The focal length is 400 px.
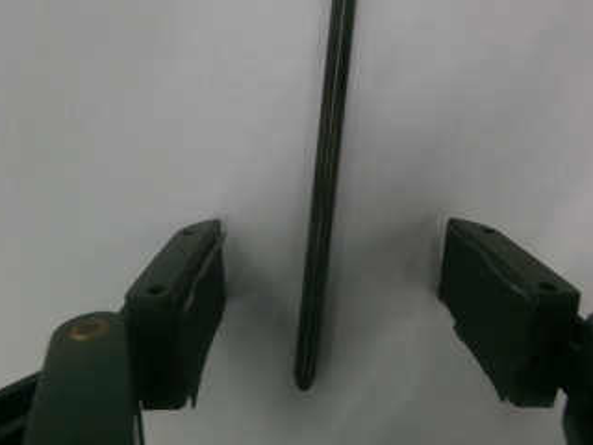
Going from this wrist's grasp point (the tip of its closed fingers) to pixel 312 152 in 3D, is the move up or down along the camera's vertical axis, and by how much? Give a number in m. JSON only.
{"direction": "up", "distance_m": 0.026}

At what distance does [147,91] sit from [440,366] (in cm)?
10.8

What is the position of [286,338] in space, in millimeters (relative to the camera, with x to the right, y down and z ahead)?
(-3, 32, 111)

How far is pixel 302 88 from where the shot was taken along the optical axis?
10.3cm

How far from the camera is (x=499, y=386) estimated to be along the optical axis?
0.233ft

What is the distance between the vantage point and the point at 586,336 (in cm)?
6.1

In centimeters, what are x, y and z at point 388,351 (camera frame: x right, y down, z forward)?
(2.5, 3.6, 11.2)

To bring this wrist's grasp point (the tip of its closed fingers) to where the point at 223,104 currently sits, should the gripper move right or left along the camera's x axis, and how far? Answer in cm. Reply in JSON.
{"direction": "left", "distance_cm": 2.8}

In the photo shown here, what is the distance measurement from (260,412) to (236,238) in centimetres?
5.0

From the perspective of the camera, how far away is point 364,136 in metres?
0.10

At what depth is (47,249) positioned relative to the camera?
0.11 meters

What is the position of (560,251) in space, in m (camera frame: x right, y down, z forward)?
(0.072, 0.008, 0.109)

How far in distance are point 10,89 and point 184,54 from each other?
46 millimetres

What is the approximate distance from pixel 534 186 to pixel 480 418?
0.219 ft

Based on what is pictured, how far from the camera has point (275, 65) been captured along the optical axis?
10.2 centimetres

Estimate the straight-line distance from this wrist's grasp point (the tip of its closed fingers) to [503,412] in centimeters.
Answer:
6.8

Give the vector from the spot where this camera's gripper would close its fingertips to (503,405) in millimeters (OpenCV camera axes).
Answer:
(49, 44, 0)

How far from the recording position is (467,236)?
0.08 meters

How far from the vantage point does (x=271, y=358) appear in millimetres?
111

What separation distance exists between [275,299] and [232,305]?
1.2 centimetres

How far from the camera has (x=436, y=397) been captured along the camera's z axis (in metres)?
0.11

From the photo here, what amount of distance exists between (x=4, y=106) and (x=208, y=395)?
0.309ft
